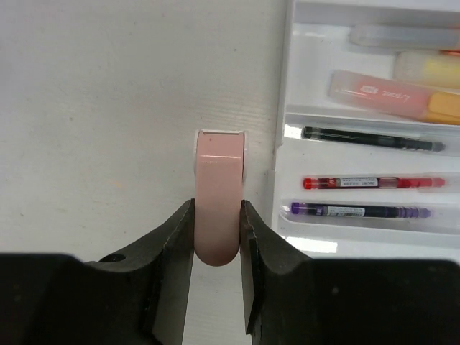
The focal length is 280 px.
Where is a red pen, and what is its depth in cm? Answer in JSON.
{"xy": [312, 182], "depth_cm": 22.6}
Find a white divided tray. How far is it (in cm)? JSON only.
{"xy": [318, 48], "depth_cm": 22.2}
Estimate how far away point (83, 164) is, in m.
0.242
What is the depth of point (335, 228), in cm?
23.8
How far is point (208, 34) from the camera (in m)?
0.229
